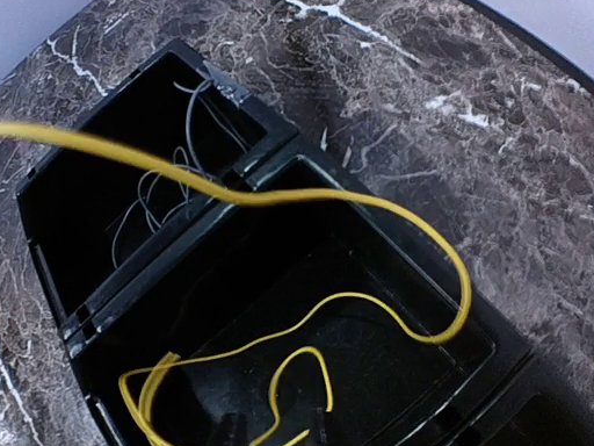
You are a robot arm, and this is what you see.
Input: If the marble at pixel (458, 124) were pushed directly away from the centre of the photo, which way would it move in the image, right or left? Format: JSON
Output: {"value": "right"}
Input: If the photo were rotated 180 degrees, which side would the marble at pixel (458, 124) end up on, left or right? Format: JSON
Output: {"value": "left"}
